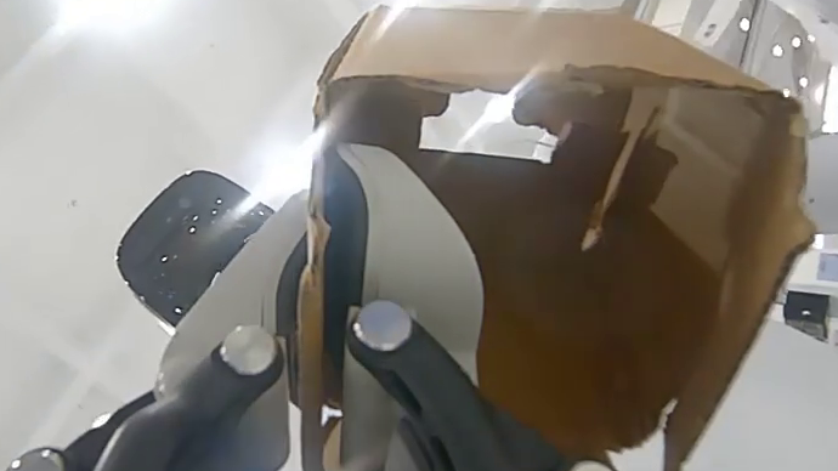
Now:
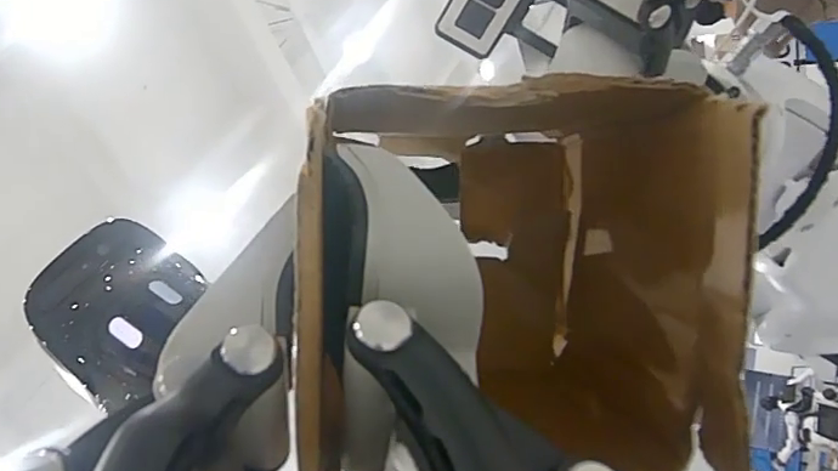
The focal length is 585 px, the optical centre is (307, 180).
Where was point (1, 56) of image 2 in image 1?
[73, 32]
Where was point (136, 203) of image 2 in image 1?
[215, 156]
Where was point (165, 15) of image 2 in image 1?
out of view
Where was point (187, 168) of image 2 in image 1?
[262, 121]
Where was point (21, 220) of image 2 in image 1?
[110, 189]
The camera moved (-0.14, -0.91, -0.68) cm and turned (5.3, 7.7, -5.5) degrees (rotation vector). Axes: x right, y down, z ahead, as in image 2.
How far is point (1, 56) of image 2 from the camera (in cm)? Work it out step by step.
In image 1: (73, 32)
Lens distortion: too large to triangulate
Depth by eye ≈ 366.6 cm
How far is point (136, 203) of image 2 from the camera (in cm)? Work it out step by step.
In image 1: (215, 156)
Lens distortion: small
Without the rotation = (215, 156) rotated by (-5.3, -7.7, 5.5) degrees = (132, 197)
Shift in y = 197 − 203 = -6 px, too small to triangulate
Depth by eye ≈ 429.8 cm
